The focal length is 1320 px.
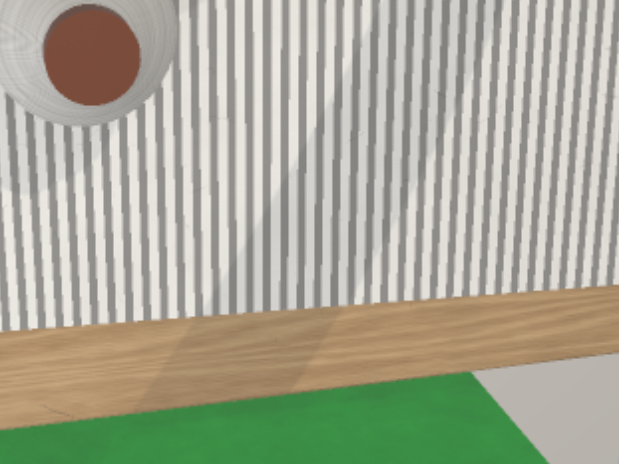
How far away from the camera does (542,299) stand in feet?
2.149

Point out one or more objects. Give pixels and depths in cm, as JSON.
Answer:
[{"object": "bottle", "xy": [74, 18], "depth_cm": 40.2}]

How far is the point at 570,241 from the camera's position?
0.646 meters

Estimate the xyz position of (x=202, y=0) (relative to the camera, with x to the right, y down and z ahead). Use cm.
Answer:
(-4.6, -9.9, 56.6)

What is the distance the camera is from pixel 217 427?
1268mm

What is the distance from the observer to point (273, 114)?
0.590m

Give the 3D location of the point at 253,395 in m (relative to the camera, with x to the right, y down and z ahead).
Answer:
(-0.027, 0.078, 0.635)

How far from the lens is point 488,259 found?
638 millimetres

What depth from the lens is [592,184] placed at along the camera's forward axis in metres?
0.639

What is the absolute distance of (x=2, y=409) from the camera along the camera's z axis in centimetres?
60.6

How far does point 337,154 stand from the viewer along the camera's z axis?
0.603 metres
